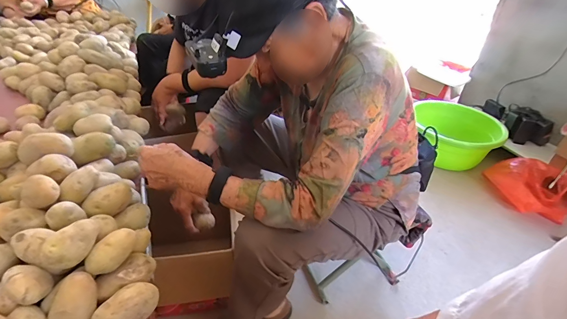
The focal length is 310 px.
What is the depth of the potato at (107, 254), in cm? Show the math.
Edges: (88, 273), (132, 229)
Real span ≈ 9.1 cm
Span in the image = sqrt((132 - 88)^2 + (273 - 229)^2) = 62 px
Distance from the camera = focal length * real span / span in the image = 310 * 9.1 / 62 = 45.5 cm
